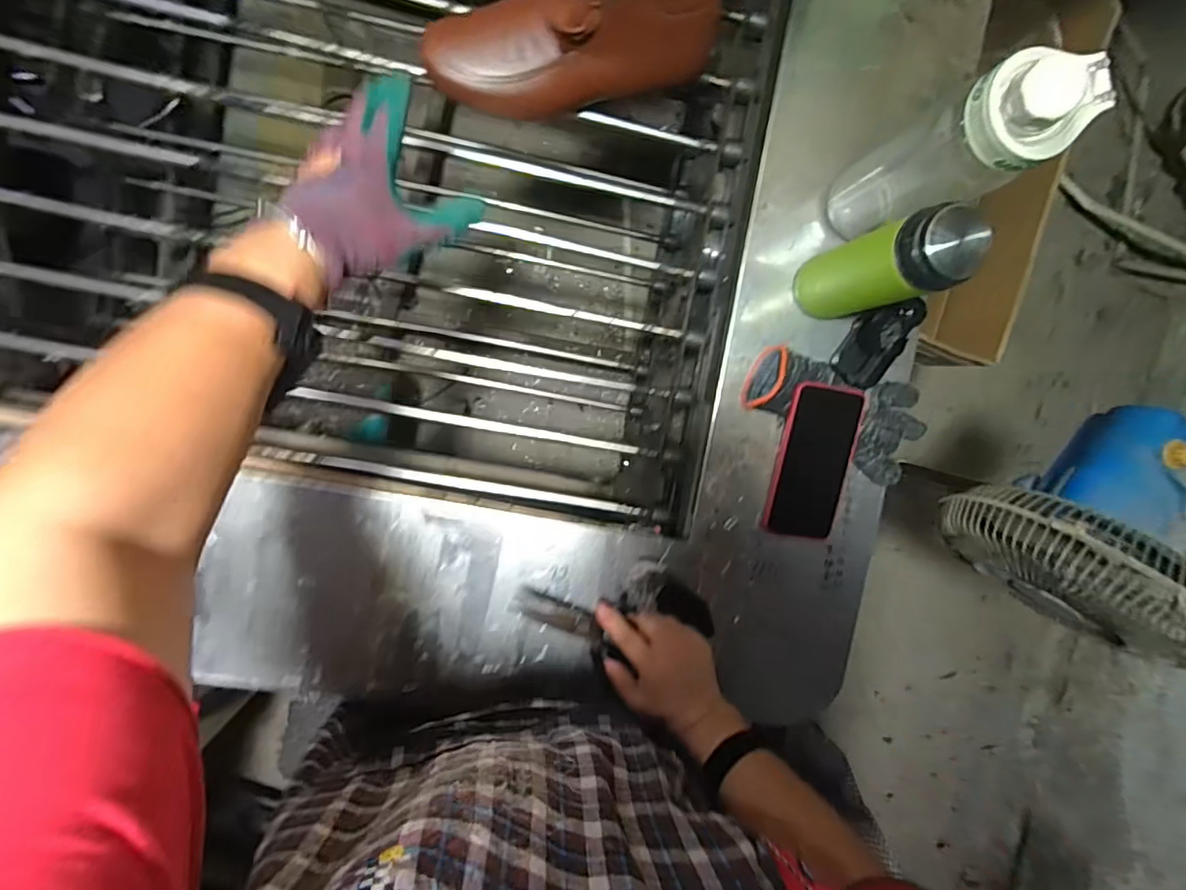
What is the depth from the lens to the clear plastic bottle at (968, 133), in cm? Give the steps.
Edges: (836, 236), (1108, 57)
True span across the view ≈ 26.2 cm
Span in pixels = sqrt((1108 - 836)^2 + (236 - 57)^2) = 326 px
Focal length ≈ 570 px
Depth = focal length * true span / span in pixels = 570 * 26.2 / 326 = 45.8 cm
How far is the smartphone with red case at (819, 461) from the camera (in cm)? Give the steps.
Edges: (832, 385), (793, 538)
True span across the view ≈ 16.7 cm
Span in pixels = sqrt((832 - 793)^2 + (538 - 385)^2) = 158 px
Depth = focal length * true span / span in pixels = 570 * 16.7 / 158 = 60.2 cm
